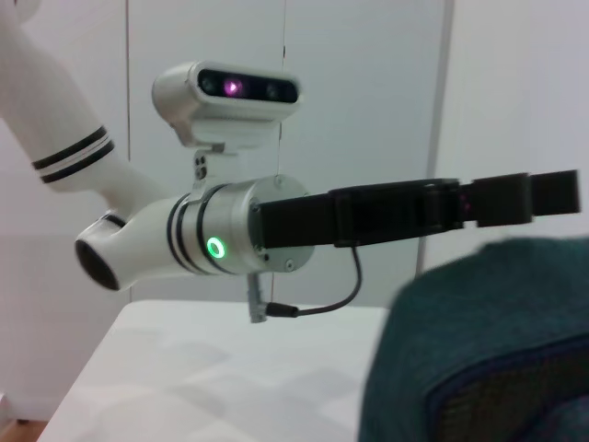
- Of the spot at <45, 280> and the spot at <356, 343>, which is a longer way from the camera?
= spot at <45, 280>
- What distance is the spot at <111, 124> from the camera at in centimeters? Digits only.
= 110.5
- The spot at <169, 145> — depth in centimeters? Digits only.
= 111.9
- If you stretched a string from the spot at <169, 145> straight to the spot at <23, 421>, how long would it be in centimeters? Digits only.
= 78.9
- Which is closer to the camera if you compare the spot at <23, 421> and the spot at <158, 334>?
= spot at <158, 334>
